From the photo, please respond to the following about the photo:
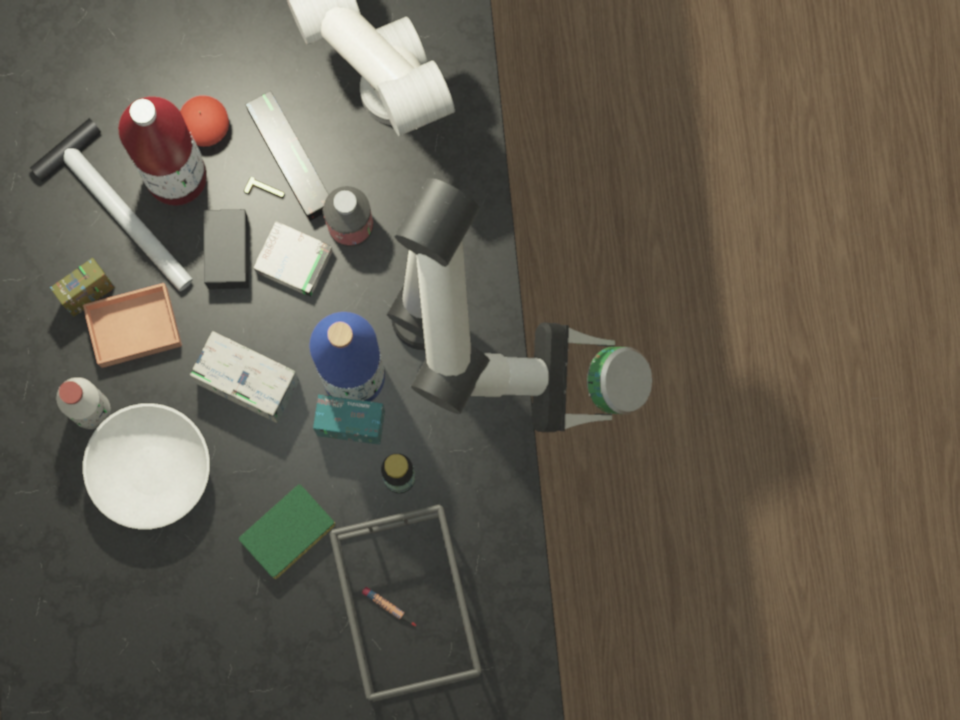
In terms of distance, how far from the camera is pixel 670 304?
12.394 ft

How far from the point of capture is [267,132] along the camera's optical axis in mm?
2939

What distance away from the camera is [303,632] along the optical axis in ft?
9.360

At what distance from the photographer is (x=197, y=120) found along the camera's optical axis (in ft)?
9.562

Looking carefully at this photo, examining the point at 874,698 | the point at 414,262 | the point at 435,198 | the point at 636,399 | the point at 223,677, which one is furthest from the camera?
the point at 874,698

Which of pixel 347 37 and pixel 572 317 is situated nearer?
pixel 347 37

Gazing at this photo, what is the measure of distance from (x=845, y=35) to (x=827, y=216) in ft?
1.145

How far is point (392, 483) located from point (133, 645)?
1.396 ft

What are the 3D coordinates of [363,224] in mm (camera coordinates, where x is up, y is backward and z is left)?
(186, -2861, 160)

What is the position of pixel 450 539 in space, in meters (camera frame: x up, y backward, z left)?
(-0.240, -2.790, 0.040)

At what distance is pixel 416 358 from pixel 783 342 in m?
1.059

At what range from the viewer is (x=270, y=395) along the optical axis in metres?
2.837

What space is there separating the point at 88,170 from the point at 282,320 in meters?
0.348

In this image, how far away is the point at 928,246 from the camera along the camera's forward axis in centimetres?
379.9

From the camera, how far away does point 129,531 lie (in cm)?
287.7

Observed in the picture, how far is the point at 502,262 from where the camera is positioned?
2947 mm

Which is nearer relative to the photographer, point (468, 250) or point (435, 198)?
point (435, 198)

